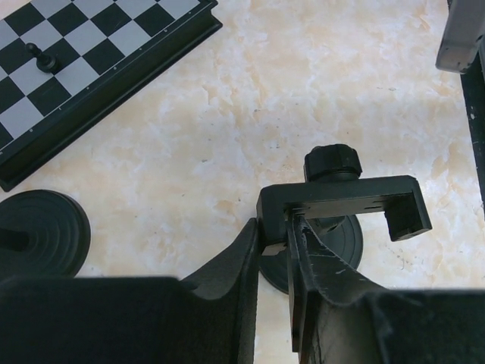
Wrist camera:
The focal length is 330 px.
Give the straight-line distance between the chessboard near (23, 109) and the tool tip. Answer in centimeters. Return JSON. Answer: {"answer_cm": 34.4}
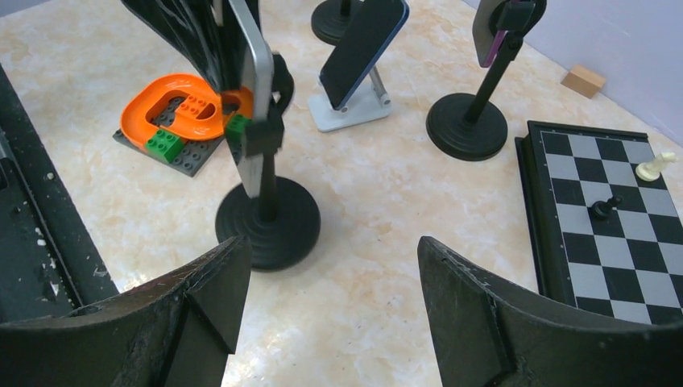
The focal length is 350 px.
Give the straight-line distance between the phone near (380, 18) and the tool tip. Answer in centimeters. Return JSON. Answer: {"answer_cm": 31.9}
